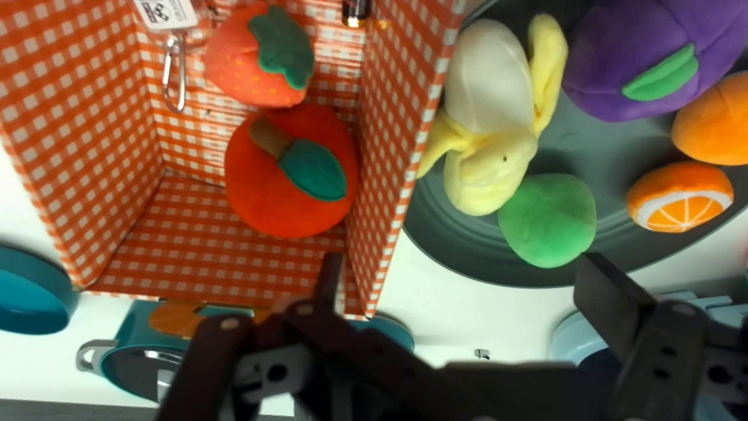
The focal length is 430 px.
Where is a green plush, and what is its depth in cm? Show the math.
Location: (549, 214)
Endpoints: (520, 256), (582, 181)
Apparent span = sqrt((582 - 520)**2 + (256 - 181)**2) = 97 px
True span ~ 6.4 cm
Distance = focal length * true span / apparent span = 430 * 6.4 / 97 = 28.4 cm
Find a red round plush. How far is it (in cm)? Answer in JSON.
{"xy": [281, 212], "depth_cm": 22.9}
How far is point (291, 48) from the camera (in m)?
0.21
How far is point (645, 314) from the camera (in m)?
0.12
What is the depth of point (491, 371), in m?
0.10
